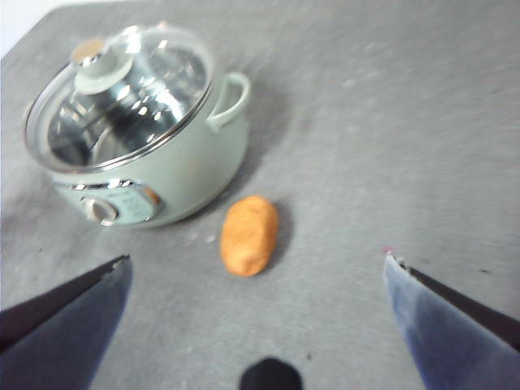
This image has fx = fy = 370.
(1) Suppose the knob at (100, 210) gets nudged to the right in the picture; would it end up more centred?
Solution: yes
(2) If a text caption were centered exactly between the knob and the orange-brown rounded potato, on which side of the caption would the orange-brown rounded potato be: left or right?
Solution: right
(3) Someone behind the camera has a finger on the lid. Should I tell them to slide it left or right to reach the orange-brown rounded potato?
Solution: right
